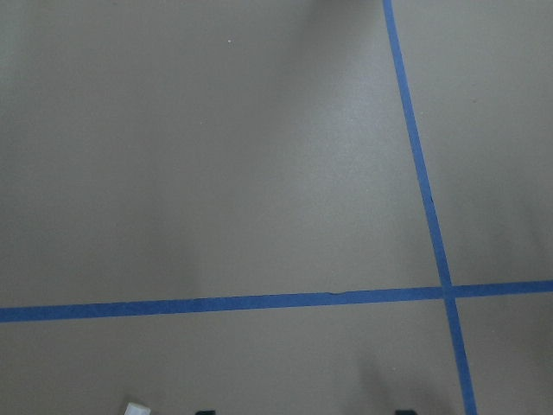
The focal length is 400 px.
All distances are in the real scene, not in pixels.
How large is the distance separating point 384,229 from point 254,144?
136mm

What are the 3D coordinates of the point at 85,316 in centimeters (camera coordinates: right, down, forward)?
(-14.0, 7.8, 29.2)

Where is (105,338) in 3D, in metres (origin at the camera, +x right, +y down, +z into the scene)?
(-0.123, 0.094, 0.290)

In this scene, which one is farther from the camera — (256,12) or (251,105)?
(256,12)

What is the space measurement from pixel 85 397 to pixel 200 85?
0.268m

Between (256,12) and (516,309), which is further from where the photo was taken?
(256,12)

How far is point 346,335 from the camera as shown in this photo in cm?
31.4

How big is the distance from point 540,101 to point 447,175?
0.494 feet

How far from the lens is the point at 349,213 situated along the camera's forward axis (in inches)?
13.68

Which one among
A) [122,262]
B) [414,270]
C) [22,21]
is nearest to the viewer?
[122,262]

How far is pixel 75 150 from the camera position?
0.331m

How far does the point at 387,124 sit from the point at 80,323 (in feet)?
1.020

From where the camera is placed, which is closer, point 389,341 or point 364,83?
point 389,341

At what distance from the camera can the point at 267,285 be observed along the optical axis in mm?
318

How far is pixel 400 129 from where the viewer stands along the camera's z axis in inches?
15.07

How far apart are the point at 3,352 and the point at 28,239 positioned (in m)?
0.081

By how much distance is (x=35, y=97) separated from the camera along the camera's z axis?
34.1 centimetres

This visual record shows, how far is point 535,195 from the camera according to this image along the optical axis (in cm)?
38.0

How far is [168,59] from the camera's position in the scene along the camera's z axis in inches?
14.63

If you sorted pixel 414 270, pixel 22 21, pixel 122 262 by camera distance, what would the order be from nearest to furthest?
pixel 122 262 < pixel 414 270 < pixel 22 21

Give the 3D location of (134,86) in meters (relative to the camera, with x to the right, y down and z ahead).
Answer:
(-0.127, -0.110, 0.358)

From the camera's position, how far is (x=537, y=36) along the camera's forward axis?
448 mm

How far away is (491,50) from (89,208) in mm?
432
